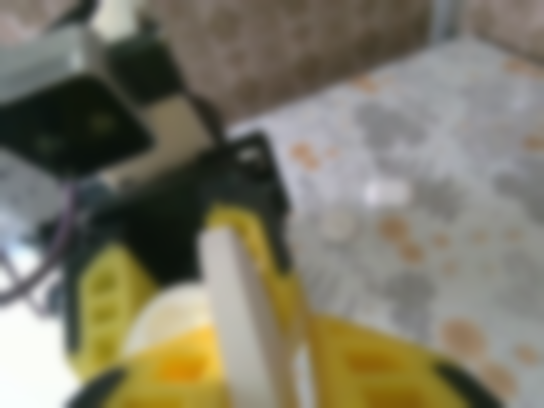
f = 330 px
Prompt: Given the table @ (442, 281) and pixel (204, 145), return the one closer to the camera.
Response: pixel (204, 145)

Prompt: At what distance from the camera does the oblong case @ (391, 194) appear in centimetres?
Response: 43.7 cm

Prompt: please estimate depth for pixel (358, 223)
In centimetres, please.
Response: 43.3 cm

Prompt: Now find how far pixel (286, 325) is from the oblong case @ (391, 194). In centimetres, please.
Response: 37.1 cm

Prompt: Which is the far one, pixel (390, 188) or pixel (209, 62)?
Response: pixel (209, 62)

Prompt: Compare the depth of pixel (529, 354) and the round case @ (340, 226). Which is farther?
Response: the round case @ (340, 226)

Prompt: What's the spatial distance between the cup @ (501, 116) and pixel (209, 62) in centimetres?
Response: 50.3 cm

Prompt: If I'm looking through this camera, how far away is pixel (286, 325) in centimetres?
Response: 10.2 cm

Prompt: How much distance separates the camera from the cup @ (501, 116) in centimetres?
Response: 39.2 cm

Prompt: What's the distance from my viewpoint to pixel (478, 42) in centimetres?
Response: 65.1 cm

